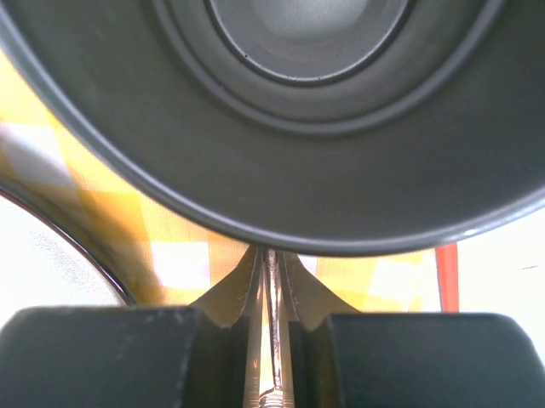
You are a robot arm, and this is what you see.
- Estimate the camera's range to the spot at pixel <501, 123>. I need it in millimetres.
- I'd estimate 52 mm.
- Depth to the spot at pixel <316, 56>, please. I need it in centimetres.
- 10.7 cm.
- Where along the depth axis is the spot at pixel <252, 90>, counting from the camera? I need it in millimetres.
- 105 mm, roughly.
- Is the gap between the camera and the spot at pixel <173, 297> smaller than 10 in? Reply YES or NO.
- YES
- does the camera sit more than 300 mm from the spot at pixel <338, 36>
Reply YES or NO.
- NO
